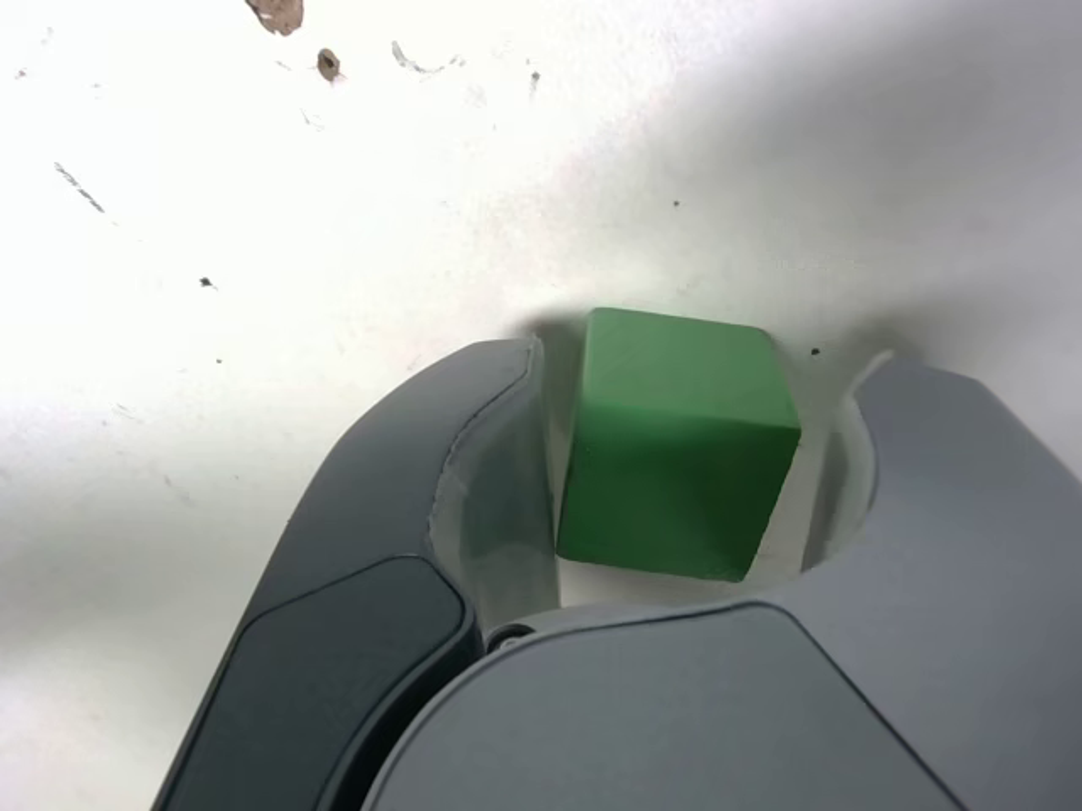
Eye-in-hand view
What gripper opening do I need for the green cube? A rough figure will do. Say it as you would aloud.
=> four centimetres
